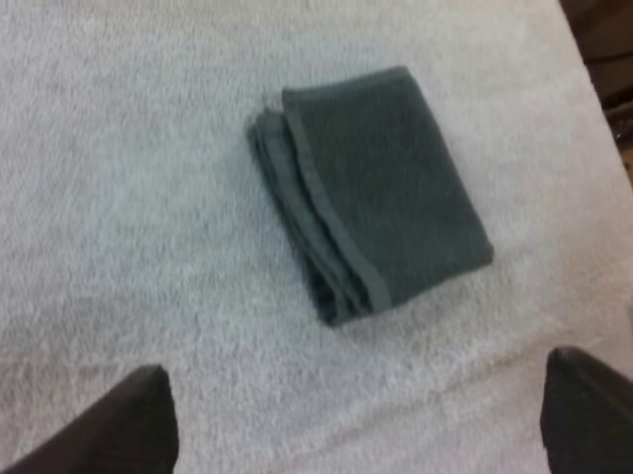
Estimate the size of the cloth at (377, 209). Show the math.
Actual span ≈ 14.2 cm
Edge pixels: (327, 86), (412, 296)
Span in the image = √((412 - 327)² + (296 - 86)²) = 227 px
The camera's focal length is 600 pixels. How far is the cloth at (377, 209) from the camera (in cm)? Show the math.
Distance from the camera = focal length · actual span / span in the image = 600 · 14.2 / 227 = 37.5 cm
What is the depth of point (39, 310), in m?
0.260
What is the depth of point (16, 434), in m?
0.242
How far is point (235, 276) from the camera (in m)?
0.311
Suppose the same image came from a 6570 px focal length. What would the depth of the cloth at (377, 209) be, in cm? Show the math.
Distance from the camera = focal length · actual span / span in the image = 6570 · 14.2 / 227 = 411.0 cm
